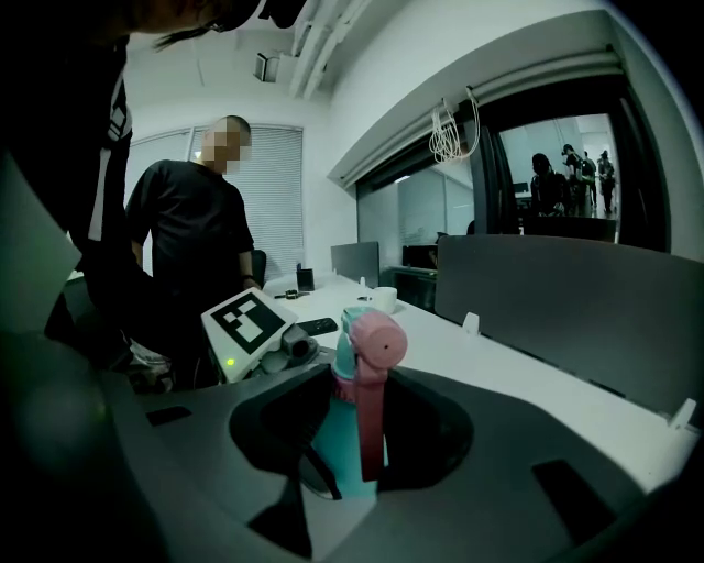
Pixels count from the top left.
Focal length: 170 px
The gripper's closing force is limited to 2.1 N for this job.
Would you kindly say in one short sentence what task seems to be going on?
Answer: A gripper seems to be grasping or handling a teal bottle with a pink top.
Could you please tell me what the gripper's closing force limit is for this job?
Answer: The closing force limit is 2.1 N.
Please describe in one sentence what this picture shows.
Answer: A wide-angle view from a gripper shows a teal and pink bottle between its dark jaws, with a white desk, grey dividers and a person in a black T-shirt standing in an office behind it.
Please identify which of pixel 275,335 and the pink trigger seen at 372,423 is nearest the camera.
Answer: the pink trigger seen at 372,423
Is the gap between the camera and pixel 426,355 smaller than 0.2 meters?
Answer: no
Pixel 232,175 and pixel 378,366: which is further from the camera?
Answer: pixel 232,175
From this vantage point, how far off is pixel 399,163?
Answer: approximately 1.221 meters
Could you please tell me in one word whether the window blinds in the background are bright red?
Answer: No
